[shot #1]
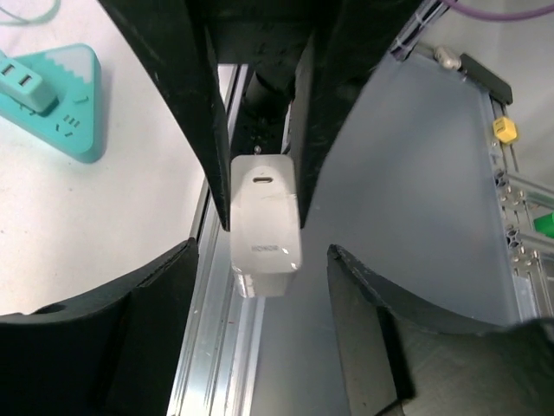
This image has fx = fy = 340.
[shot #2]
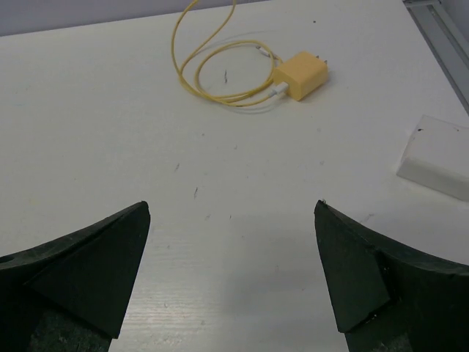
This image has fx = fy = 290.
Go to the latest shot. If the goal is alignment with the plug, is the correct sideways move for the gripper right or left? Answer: Right
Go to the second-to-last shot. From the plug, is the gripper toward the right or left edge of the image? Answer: Right
